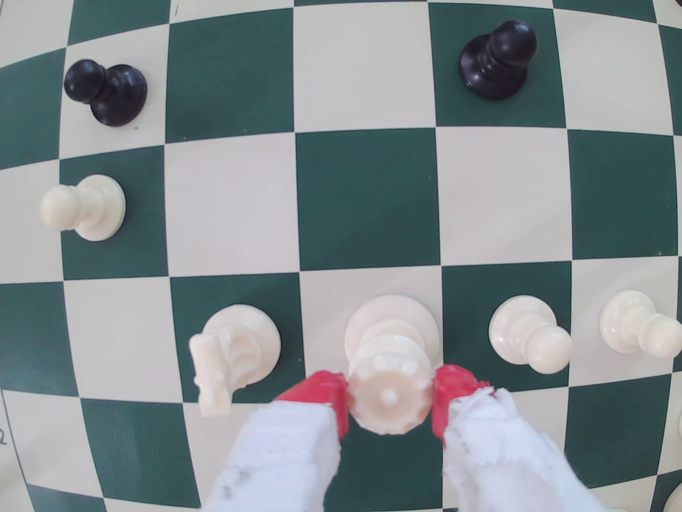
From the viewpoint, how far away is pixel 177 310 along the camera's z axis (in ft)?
0.508

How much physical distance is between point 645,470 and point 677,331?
6.2 cm

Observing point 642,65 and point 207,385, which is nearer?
point 207,385

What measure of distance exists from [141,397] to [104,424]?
0.058 ft

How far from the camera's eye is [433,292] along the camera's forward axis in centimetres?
15.2

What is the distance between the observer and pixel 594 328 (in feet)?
0.495

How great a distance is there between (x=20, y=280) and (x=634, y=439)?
0.198m

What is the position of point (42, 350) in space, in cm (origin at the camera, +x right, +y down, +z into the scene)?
(-9.5, 2.9, 15.8)

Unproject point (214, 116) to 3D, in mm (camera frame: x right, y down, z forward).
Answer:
(-34, -38, 150)

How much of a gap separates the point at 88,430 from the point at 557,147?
0.533ft

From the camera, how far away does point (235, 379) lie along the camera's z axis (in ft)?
0.437

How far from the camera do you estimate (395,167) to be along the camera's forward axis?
5.89 inches

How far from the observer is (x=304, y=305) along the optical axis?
15.3cm

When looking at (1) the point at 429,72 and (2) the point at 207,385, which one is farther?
(1) the point at 429,72

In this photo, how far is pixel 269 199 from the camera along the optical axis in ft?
0.497

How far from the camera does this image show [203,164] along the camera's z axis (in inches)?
5.96

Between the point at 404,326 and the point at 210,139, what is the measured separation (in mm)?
71

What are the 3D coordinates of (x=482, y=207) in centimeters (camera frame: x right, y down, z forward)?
(3.7, -1.3, 14.9)

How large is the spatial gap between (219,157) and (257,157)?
0.010 meters

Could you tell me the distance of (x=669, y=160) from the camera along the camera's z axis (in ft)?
0.479
